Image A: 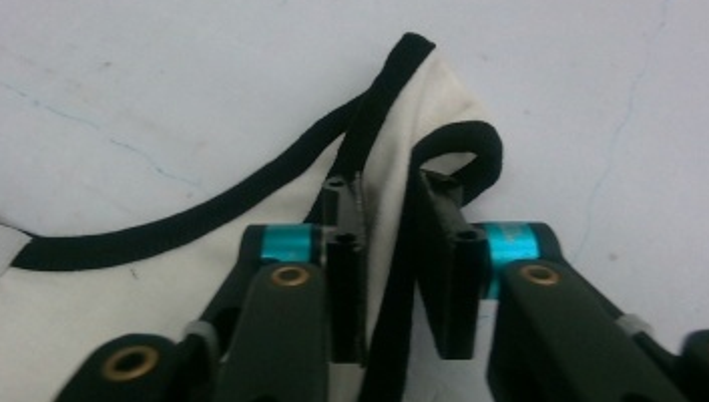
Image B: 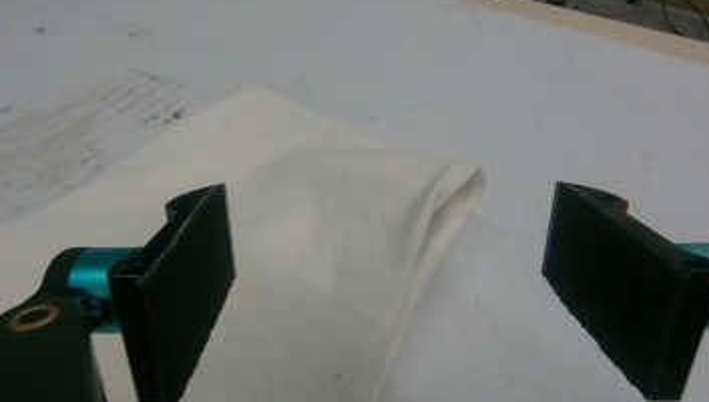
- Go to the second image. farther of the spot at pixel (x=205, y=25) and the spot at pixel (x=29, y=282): spot at pixel (x=205, y=25)
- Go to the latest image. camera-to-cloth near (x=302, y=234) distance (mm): 202
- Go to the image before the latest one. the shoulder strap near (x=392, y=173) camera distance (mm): 102
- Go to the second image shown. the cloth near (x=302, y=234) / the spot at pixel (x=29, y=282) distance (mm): 117
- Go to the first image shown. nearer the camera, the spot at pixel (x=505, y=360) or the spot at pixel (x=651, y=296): spot at pixel (x=505, y=360)
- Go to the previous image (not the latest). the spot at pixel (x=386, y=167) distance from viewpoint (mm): 104
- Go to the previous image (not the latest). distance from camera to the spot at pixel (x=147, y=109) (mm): 132
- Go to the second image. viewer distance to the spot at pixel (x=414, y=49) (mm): 329
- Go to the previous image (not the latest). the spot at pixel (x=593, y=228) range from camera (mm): 112
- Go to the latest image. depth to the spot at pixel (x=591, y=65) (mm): 317
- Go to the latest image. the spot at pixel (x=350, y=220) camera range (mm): 210
